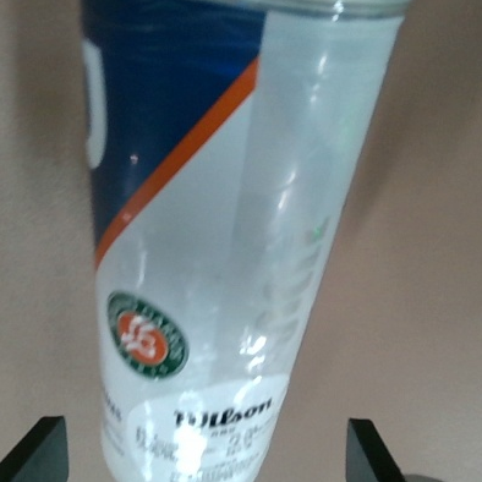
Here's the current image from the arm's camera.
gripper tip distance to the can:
122 mm
